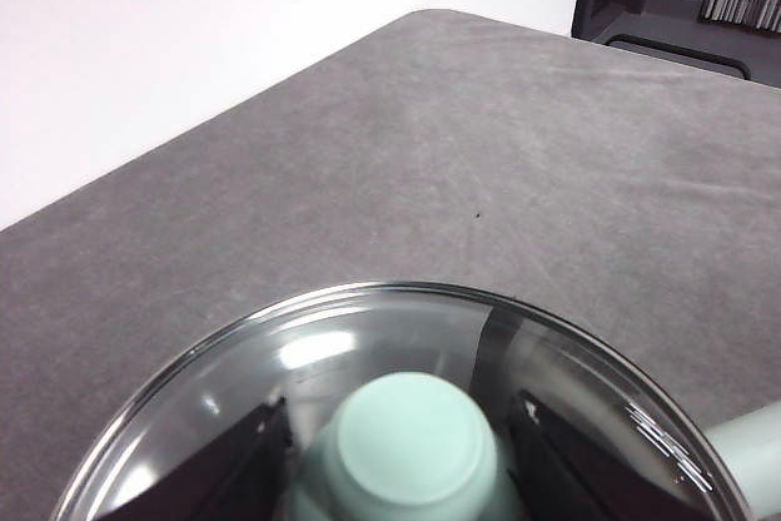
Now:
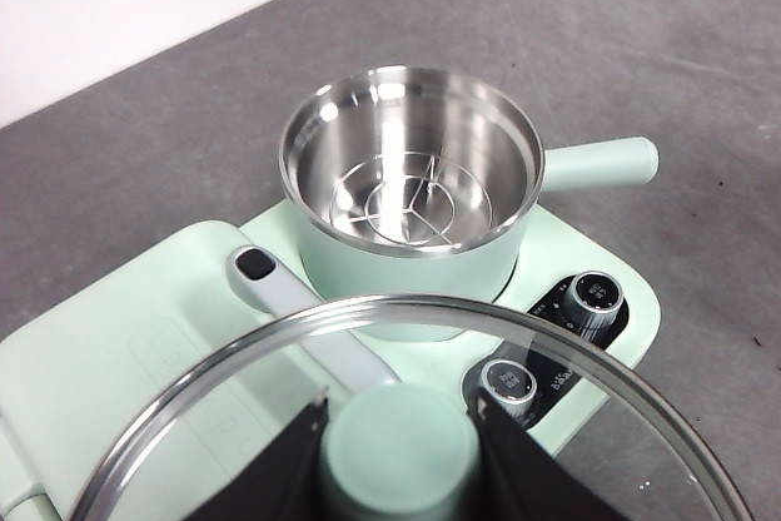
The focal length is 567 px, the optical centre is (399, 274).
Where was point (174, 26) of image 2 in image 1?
out of view
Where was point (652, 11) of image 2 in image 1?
[628, 126]
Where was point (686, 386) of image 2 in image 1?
out of view
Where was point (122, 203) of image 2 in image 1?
out of view
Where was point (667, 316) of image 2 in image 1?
out of view
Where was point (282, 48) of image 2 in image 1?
[145, 229]
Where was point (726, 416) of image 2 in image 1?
out of view
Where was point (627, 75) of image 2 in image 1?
[632, 212]
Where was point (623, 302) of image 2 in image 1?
out of view
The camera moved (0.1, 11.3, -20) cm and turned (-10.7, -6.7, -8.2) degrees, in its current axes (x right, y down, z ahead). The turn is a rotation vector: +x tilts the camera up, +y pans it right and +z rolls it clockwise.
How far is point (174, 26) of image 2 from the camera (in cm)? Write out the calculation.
Same point in image 1: out of view, so can't triangulate
Depth ≈ 62.9 cm
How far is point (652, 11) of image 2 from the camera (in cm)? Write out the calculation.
Same point in image 1: (628, 126)
Lens distortion: small
Without the rotation = (628, 126) rotated by (10.7, 6.7, 8.2) degrees = (758, 38)
Disparity in x = 758 - 652 = 106 px
Pixels from centre = 758 - 399 = 359 px
Depth = (focal length * move right - pixels from centre * move ahead) / disparity = (567 * 0.1 - 359 * (-20)) / 106 = (56.7 - (-7180)) / 106 = 7236.7 / 106 = 68.3 cm
